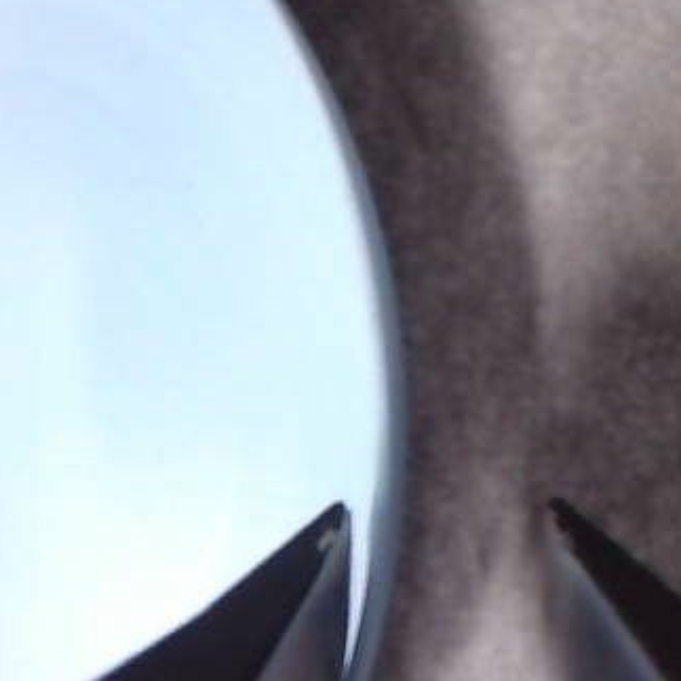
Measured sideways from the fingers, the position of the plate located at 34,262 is 8 centimetres to the left.
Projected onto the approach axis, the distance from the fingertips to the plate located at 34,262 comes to 6 centimetres.
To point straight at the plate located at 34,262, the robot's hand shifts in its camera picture up.
